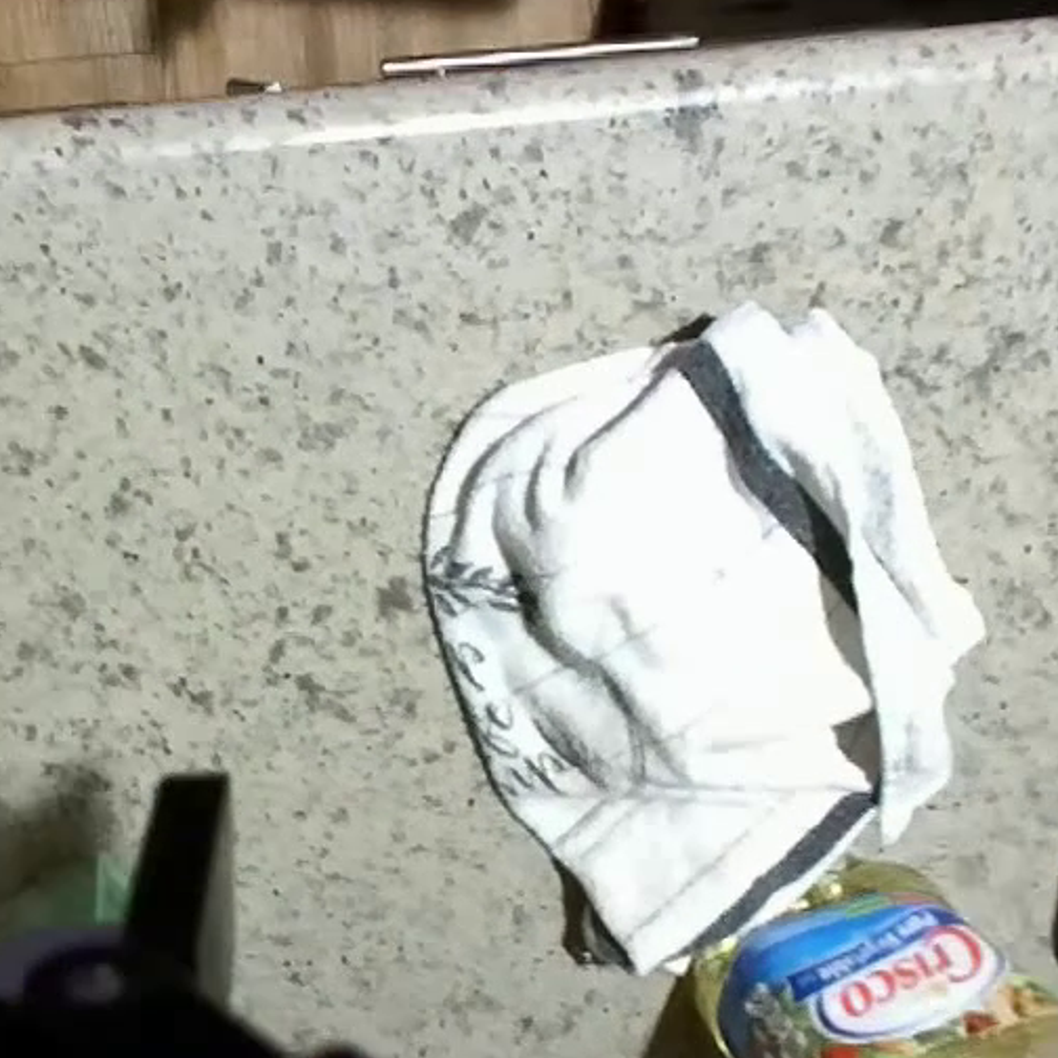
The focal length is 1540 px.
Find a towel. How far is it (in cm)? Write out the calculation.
Pixel: (710, 628)
Edges: (470, 725), (933, 537)
Size in pixels = √((933 − 470)² + (725 − 537)²) = 500 px
True size ≈ 16.7 cm
Depth = focal length × true size / size in pixels = 1540 × 16.7 / 500 = 51.4 cm
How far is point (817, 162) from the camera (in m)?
0.503
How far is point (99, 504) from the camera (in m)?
0.509
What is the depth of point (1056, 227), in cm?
52.2
